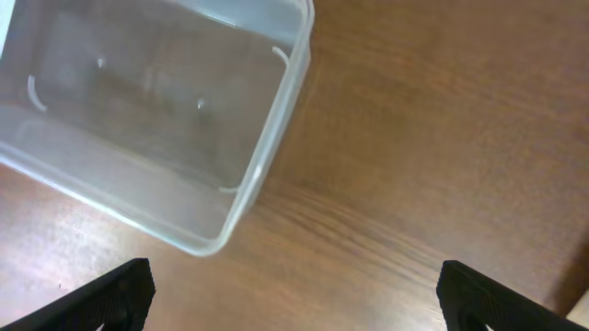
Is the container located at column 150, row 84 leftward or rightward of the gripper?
left
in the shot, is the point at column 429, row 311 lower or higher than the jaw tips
lower
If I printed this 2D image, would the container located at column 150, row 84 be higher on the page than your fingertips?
yes
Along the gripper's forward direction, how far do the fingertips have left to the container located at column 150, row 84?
~237 millimetres
